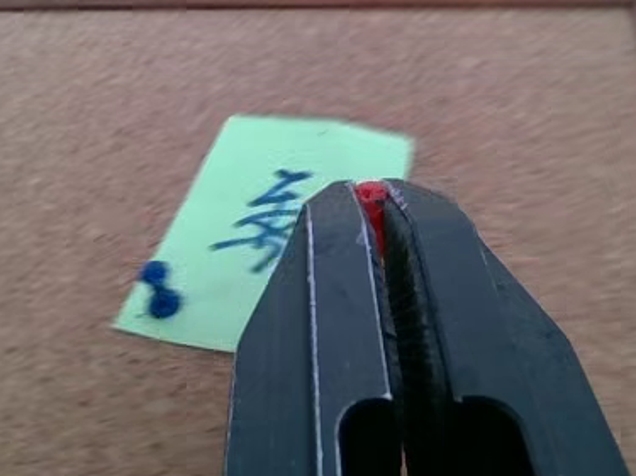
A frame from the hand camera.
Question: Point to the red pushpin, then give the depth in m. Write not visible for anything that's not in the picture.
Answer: (370, 200), 0.089 meters

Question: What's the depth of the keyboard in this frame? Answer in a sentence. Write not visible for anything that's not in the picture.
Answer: not visible

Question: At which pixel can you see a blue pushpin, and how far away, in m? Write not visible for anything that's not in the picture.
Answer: (156, 293), 0.148 meters

